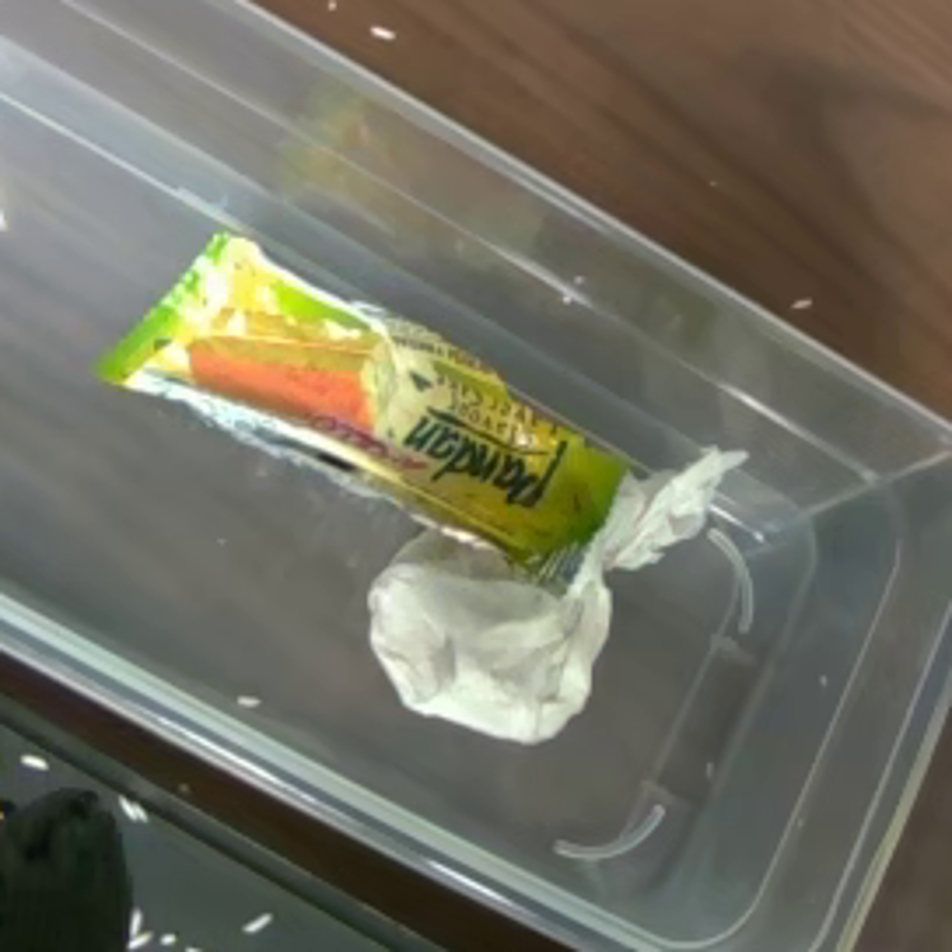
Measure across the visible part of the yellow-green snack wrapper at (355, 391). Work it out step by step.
Actual size ≈ 13.4 cm
Edges: (161, 302), (609, 509)
Size in the image = √((609 - 161)² + (509 - 302)²) = 494 px
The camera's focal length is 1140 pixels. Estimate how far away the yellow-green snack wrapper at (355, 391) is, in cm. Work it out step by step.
Depth = focal length · actual size / size in the image = 1140 · 13.4 / 494 = 30.9 cm
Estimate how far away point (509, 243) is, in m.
0.270
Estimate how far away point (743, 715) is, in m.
0.323
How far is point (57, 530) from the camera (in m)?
0.294
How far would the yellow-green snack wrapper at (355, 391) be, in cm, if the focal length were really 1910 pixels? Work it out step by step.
Depth = focal length · actual size / size in the image = 1910 · 13.4 / 494 = 51.8 cm
